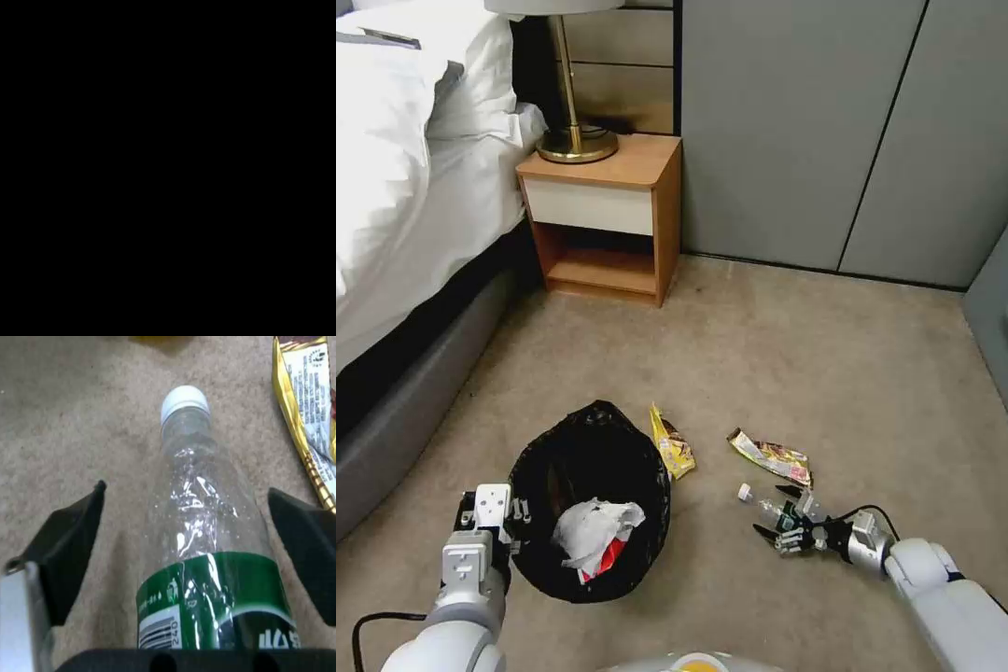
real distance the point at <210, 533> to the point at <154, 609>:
3 cm
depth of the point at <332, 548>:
8 cm
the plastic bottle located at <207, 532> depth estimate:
9 cm
